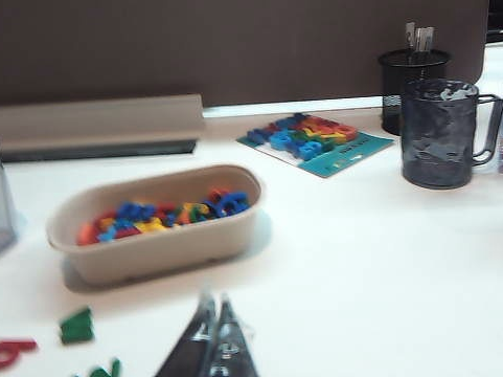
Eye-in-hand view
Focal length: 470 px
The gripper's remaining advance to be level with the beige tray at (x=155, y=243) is 8 inches.
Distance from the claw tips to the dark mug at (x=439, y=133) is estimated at 17 inches.
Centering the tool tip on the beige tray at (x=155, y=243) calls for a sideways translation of 3 inches left.
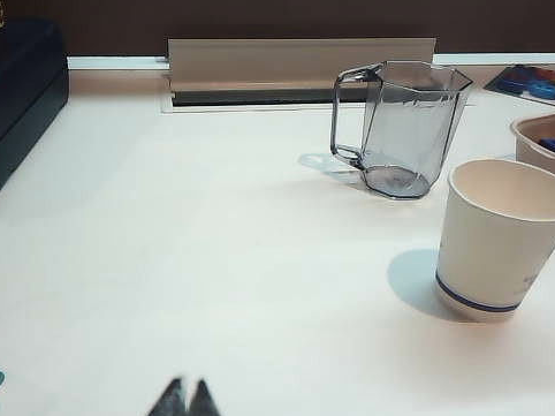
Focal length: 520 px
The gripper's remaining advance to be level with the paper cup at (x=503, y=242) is 7 inches.
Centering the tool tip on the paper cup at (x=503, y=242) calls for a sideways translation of 6 inches right.
